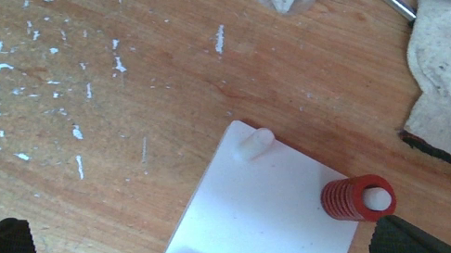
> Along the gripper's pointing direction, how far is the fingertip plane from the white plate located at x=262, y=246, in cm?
12 centimeters
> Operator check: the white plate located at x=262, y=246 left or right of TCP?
right
